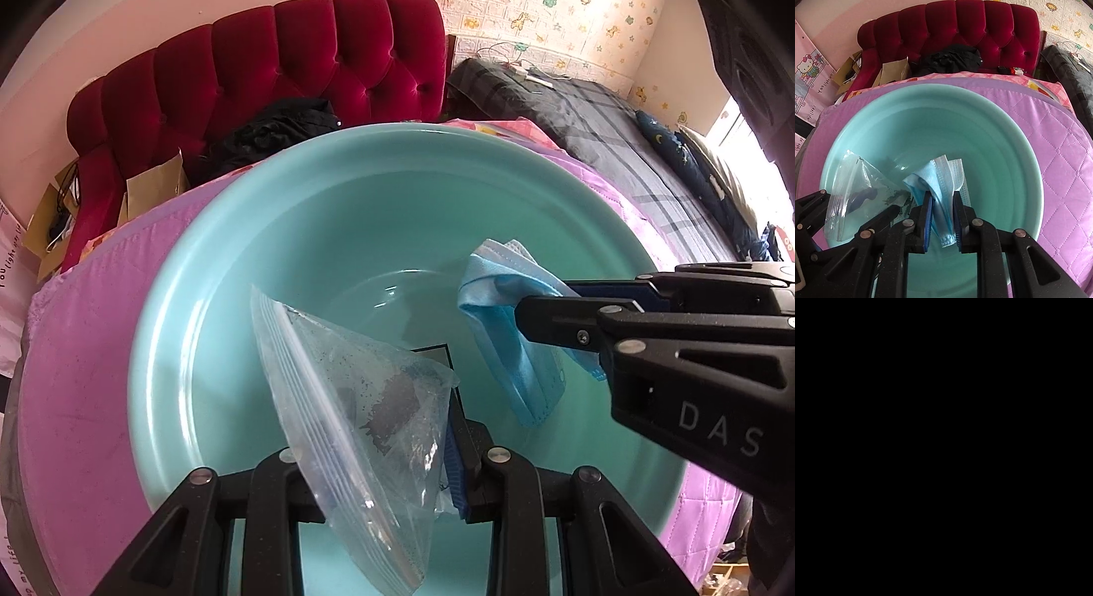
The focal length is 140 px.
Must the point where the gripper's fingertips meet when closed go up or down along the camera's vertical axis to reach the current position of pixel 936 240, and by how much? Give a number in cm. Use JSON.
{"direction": "down", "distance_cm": 8.5}

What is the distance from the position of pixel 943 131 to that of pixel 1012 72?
0.856 meters

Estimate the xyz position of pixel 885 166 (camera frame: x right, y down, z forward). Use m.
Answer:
(-0.097, 0.028, 0.218)

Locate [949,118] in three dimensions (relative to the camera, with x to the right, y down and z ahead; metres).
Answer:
(0.007, -0.038, 0.174)

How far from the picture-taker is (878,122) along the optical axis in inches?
7.37

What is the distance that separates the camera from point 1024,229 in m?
0.091

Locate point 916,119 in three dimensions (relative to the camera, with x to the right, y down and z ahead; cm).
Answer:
(-3.9, -4.2, 19.3)

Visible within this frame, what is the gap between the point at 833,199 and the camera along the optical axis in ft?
0.349

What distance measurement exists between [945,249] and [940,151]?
0.147m

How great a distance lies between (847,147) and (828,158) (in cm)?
3.6

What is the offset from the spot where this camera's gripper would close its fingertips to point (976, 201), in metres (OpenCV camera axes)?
(0.045, 0.027, 0.054)

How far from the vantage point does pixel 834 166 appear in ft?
0.520

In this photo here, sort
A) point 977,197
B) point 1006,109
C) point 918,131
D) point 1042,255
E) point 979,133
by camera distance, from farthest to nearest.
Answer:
point 1006,109
point 918,131
point 977,197
point 979,133
point 1042,255

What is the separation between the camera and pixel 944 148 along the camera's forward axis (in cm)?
21.0

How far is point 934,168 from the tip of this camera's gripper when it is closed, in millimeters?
29

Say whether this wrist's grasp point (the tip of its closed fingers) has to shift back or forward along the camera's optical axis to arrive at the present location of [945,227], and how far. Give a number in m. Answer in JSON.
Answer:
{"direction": "back", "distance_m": 0.022}

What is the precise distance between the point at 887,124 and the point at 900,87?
16.1cm

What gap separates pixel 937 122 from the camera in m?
0.188

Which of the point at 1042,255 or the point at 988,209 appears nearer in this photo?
the point at 1042,255

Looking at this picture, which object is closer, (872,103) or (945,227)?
(945,227)

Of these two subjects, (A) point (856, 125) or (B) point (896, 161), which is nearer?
(A) point (856, 125)

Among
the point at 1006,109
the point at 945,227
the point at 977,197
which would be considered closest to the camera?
the point at 945,227

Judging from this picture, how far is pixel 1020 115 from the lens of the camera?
225 mm

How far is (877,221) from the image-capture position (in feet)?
0.251

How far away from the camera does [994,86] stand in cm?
26.2

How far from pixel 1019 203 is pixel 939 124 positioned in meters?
0.138

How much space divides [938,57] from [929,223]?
0.793 metres
